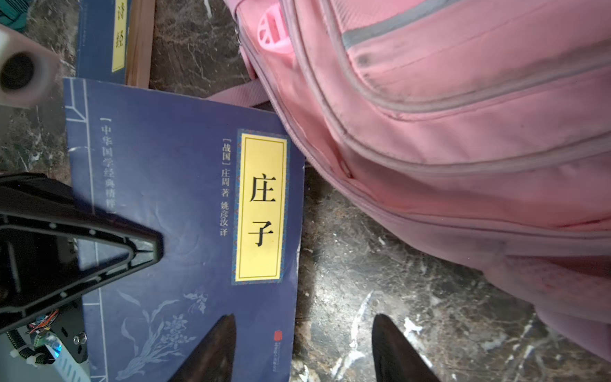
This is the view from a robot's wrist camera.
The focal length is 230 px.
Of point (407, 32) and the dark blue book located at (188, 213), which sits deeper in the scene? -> dark blue book located at (188, 213)
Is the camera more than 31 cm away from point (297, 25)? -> No
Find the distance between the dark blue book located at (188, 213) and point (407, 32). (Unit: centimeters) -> 15.1
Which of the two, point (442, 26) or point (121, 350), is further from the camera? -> point (121, 350)
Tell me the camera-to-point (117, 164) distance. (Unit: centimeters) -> 12.5
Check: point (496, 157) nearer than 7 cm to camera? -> No
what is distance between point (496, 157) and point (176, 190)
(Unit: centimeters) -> 17.1
